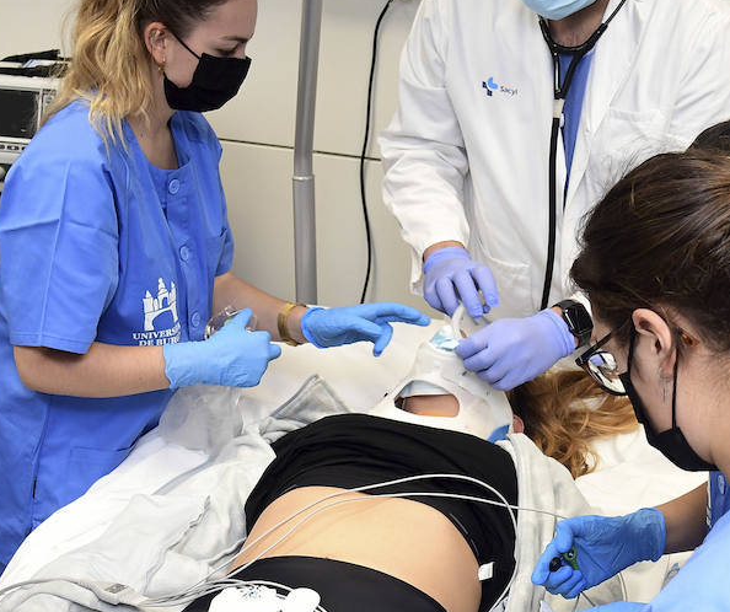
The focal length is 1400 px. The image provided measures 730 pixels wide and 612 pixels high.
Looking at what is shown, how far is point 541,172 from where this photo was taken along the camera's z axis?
2.38 metres

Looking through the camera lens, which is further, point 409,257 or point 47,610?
point 409,257

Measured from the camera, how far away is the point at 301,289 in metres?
2.53

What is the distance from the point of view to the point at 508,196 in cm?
241

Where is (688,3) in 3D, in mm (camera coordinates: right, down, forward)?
(494, -465, 2261)

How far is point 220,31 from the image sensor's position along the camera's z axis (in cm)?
203

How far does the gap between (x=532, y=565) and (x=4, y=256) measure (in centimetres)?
87

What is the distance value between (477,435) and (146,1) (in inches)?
31.0

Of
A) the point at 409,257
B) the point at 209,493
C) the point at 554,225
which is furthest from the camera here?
the point at 409,257

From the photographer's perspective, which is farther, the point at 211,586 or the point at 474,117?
the point at 474,117

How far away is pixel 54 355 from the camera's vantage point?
203 centimetres

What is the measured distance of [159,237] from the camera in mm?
2135

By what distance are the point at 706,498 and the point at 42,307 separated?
36.9 inches

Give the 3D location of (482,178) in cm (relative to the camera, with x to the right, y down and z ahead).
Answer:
(20, -21, 244)

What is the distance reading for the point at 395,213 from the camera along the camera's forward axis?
2.46 m

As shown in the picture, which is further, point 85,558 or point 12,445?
point 12,445

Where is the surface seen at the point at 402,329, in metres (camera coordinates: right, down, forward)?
(0.06, 0.04, 2.51)

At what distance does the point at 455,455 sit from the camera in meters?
1.91

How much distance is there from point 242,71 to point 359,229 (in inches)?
41.2

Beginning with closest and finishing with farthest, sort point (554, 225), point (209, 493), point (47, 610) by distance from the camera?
1. point (47, 610)
2. point (209, 493)
3. point (554, 225)

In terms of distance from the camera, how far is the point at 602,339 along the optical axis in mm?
1248

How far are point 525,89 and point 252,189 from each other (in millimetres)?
945

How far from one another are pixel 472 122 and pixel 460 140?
93 mm
